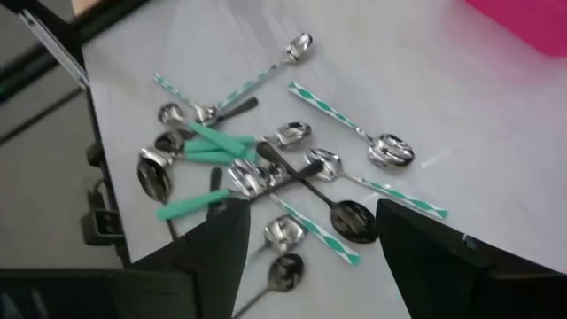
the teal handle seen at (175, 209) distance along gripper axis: 0.252m
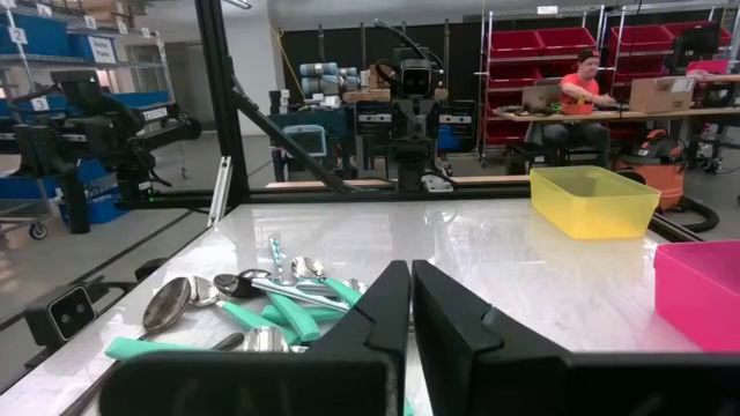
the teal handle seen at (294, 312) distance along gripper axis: 0.212m
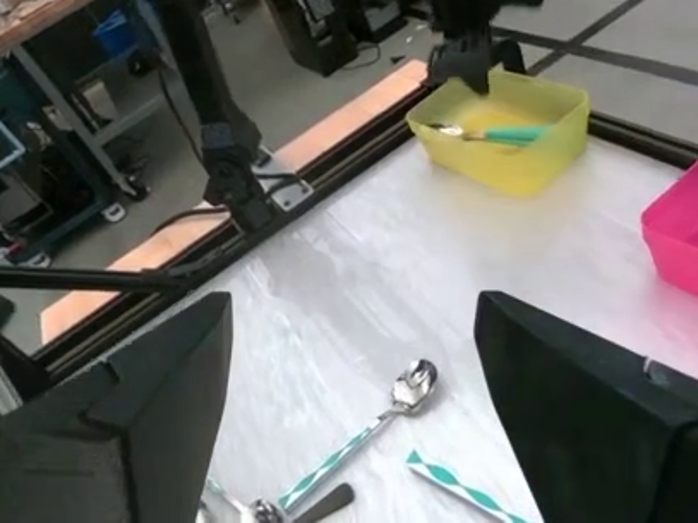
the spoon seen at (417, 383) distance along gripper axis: 0.306m
